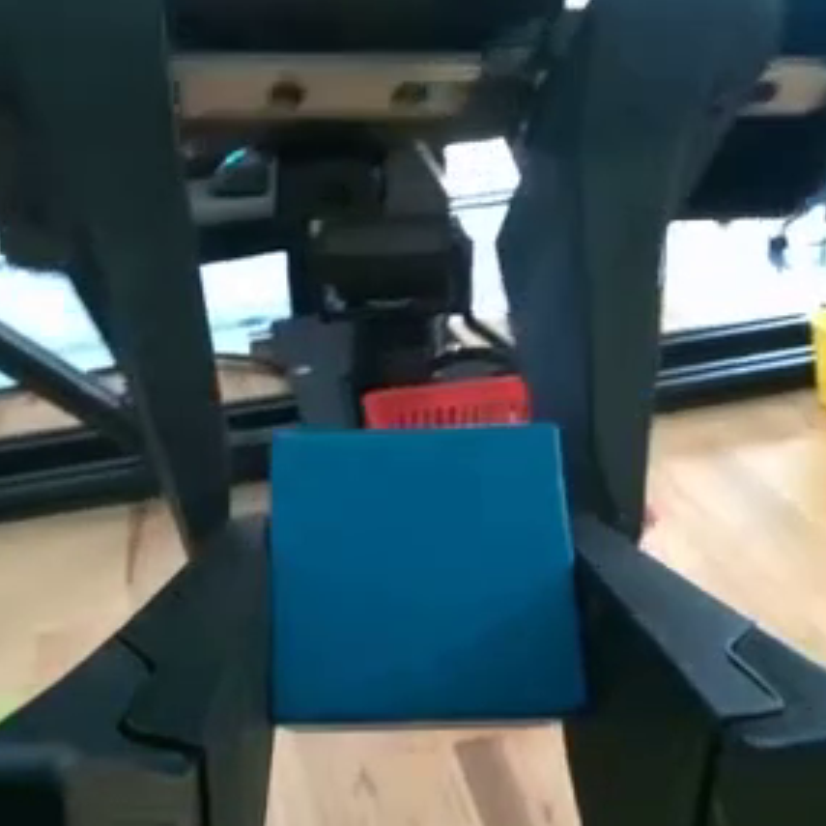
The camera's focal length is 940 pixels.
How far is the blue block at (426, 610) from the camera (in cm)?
9.5
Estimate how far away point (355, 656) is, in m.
0.091
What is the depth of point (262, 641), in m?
0.087
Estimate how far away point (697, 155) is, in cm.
15.5
